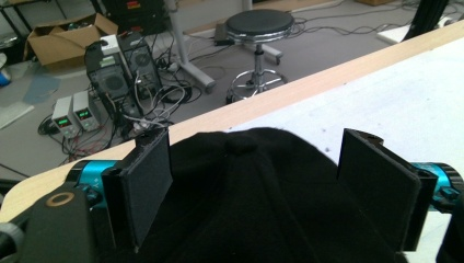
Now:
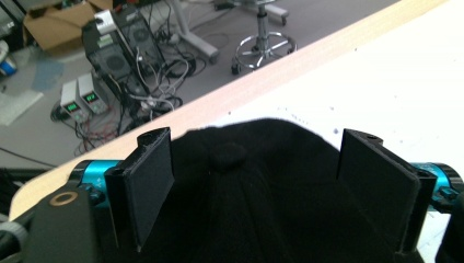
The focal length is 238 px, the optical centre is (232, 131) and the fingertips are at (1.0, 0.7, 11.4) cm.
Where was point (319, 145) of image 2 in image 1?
[315, 152]
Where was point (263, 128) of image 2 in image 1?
[266, 133]
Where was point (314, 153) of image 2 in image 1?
[312, 159]
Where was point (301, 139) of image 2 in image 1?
[299, 147]
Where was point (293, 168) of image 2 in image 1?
[291, 168]
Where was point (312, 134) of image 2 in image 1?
[308, 144]
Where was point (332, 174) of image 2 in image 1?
[330, 176]
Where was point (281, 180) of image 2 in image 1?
[281, 177]
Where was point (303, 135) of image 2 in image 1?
[301, 143]
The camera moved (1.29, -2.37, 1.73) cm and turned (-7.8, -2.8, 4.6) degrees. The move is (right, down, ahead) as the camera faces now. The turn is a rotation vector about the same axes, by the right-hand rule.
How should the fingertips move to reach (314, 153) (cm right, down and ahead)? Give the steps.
Same point in image 1: (312, 159)
Lens distortion: small
With the camera's turn undone = (312, 159) rotated by (7.8, 2.8, -4.6) degrees = (325, 120)
Parallax in y = 120 - 153 = -33 px
Pixels from centre = 120 - 131 = -11 px
Depth = (focal length * move down - pixels from centre * move ahead) / parallax = (238 * (-2.37) - (-11) * 1.73) / (-33) = (-564.06 - (-19.03)) / (-33) = -545.03 / (-33) = 16.5 cm
Right of the camera = (x - centre x) * depth / focal length = (314 - 232) * 16.5 / 238 = 5.7 cm
Down from the camera = (y - centre y) * depth / focal length = (153 - 131) * 16.5 / 238 = 1.5 cm
Offset = (right, down, depth) - fingertips = (5.7, 1.5, 16.5) - (1.0, 0.7, 11.4) = (4.7, 0.8, 5.1) cm
Between the fingers? no
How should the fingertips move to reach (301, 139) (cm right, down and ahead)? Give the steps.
Same point in image 1: (299, 147)
Lens distortion: small
With the camera's turn undone = (299, 147) rotated by (7.8, 2.8, -4.6) degrees = (312, 109)
Parallax in y = 109 - 139 = -30 px
Pixels from centre = 109 - 131 = -22 px
Depth = (focal length * move down - pixels from centre * move ahead) / parallax = (238 * (-2.37) - (-22) * 1.73) / (-30) = (-564.06 - (-38.06)) / (-30) = -526 / (-30) = 17.5 cm
Right of the camera = (x - centre x) * depth / focal length = (301 - 232) * 17.5 / 238 = 5.1 cm
Down from the camera = (y - centre y) * depth / focal length = (139 - 131) * 17.5 / 238 = 0.6 cm
Offset = (right, down, depth) - fingertips = (5.1, 0.6, 17.5) - (1.0, 0.7, 11.4) = (4.1, -0.1, 6.1) cm
Between the fingers? no
